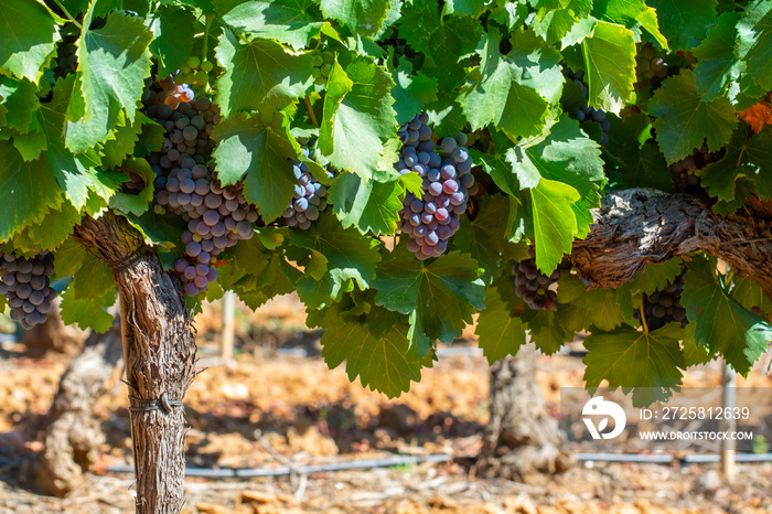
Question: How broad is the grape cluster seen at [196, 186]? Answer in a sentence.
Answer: For the grape cluster seen at [196, 186], the width is 93 millimetres.

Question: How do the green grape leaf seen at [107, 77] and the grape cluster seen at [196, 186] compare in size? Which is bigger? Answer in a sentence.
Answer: Size-wise, of the green grape leaf seen at [107, 77] and the grape cluster seen at [196, 186], the bigger one is the grape cluster.

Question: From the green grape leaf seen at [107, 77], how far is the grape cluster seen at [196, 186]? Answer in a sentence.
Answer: The straight-line distance between the green grape leaf seen at [107, 77] and the grape cluster seen at [196, 186] is 154 millimetres.

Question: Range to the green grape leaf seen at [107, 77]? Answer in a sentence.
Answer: Along the camera's viewing axis, the green grape leaf seen at [107, 77] is 1095 millimetres out.

